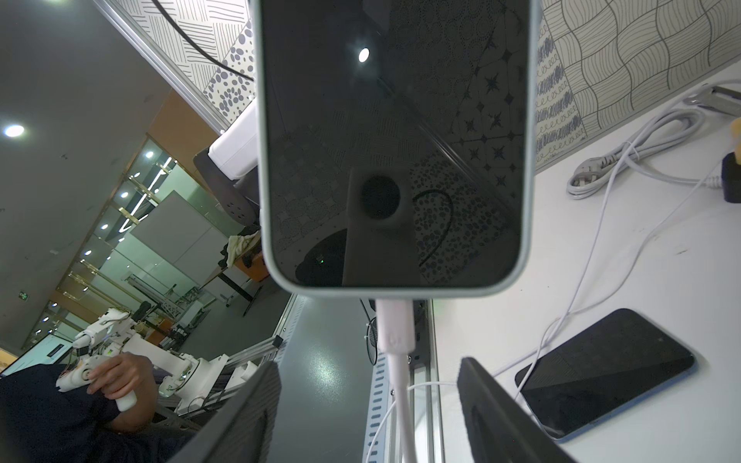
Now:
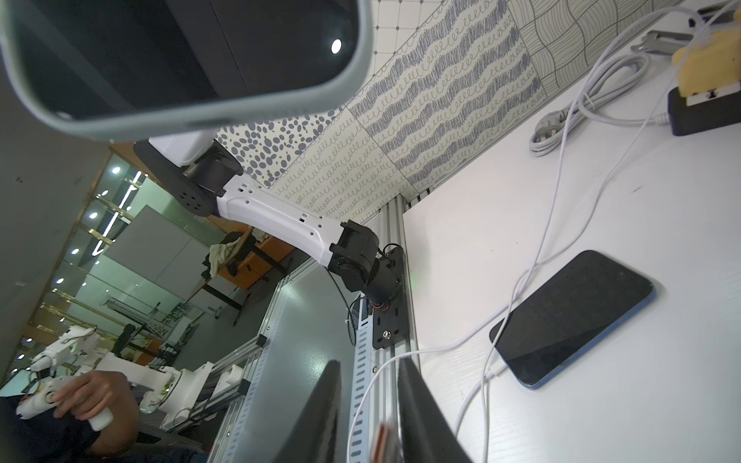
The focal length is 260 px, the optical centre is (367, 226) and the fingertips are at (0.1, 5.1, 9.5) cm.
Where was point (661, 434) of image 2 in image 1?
out of view
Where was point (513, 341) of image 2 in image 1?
[540, 389]
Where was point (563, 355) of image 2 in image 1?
[593, 414]
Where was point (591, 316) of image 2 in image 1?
[624, 376]
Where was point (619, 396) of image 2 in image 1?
out of view
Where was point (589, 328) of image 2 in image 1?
[622, 389]
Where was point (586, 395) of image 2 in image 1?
[616, 460]
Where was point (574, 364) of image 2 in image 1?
[604, 425]
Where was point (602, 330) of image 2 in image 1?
[638, 395]
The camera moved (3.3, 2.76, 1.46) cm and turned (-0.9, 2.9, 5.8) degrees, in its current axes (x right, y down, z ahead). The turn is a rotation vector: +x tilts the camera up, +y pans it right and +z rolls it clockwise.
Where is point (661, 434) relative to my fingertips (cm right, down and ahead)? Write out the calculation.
Same point in image 1: out of view, so can't triangulate
Estimated depth ≈ 18.6 cm
Right of the camera ≈ 21.1 cm
Down from the camera ≈ 14.0 cm
From the fingertips = (right, down, depth) − fingertips = (21.1, 14.0, 18.6) − (0.1, 5.1, 9.5) = (21.0, 8.9, 9.1) cm
Between the fingers? no
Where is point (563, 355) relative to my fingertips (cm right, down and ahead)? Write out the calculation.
Same point in image 1: (593, 414)
Lens distortion: small, but non-square pixels can throw off triangulation
Estimated depth ≈ 25.0 cm
Right of the camera ≈ 19.0 cm
Down from the camera ≈ 11.7 cm
From the fingertips = (right, down, depth) − fingertips = (19.0, 11.7, 25.0) − (0.1, 5.1, 9.5) = (18.9, 6.6, 15.5) cm
Between the fingers? no
